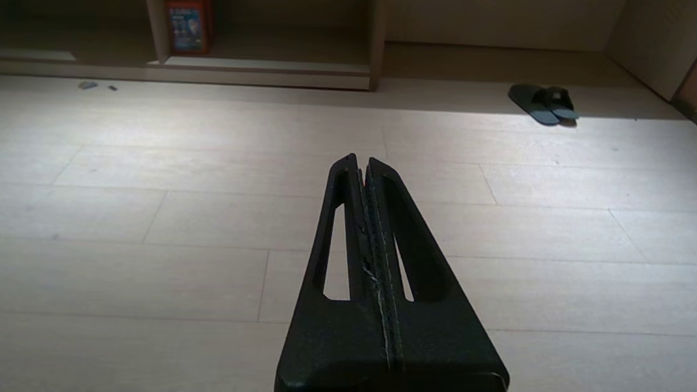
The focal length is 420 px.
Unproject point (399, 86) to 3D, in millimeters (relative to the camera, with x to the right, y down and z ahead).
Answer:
(202, -431, 1665)

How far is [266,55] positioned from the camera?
164.2cm

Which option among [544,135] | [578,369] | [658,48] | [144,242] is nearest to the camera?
[578,369]

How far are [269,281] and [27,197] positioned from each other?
0.692m

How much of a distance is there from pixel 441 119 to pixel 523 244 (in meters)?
0.594

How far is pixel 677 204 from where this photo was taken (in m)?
1.228

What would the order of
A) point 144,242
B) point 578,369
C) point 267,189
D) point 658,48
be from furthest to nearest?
point 658,48, point 267,189, point 144,242, point 578,369

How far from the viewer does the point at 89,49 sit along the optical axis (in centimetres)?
158.6

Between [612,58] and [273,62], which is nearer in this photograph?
[273,62]

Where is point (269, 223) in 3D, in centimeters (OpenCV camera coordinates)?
(-19.6, 6.7, 104.6)

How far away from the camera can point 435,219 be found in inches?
43.37

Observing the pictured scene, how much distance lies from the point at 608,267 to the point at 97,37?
194.7cm

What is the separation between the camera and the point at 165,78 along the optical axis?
155.6cm

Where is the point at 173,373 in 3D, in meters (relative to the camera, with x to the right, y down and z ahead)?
(-0.311, 0.315, 0.744)

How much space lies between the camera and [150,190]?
3.622ft

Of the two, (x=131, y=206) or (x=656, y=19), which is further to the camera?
(x=656, y=19)

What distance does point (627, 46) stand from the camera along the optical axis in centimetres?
192.7

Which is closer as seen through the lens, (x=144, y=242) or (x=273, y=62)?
(x=144, y=242)

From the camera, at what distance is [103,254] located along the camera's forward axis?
0.927 metres

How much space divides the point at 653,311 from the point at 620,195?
41.5 centimetres

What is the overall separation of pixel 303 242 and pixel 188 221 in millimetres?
292

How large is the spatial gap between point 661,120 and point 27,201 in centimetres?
208.3

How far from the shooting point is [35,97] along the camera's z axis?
4.630 ft
